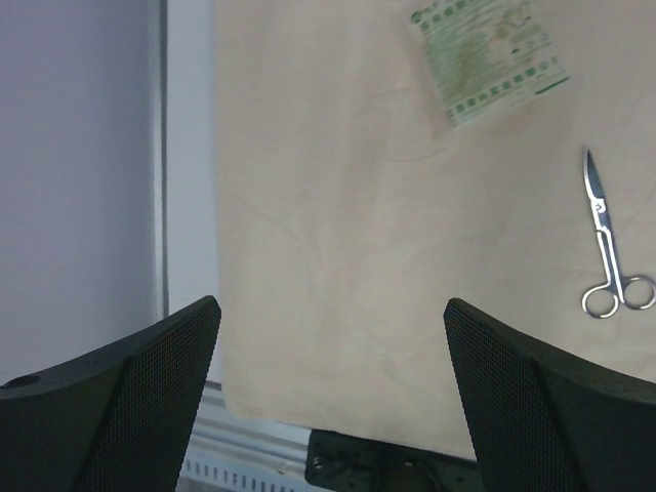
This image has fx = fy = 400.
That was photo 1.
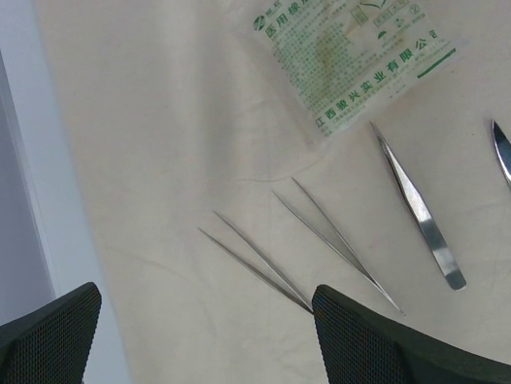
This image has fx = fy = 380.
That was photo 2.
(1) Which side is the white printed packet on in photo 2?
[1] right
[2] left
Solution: 1
